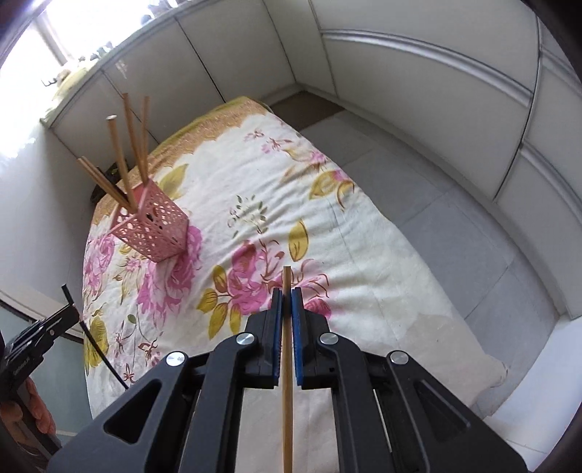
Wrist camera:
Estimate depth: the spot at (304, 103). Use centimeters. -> 103.7 centimeters.
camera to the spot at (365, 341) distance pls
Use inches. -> 6.9 inches.
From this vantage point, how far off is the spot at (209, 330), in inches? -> 9.1 inches.
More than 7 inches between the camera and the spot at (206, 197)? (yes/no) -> Yes.
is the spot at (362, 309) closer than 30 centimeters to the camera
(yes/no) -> Yes.
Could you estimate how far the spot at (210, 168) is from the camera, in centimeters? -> 39.6 centimeters.
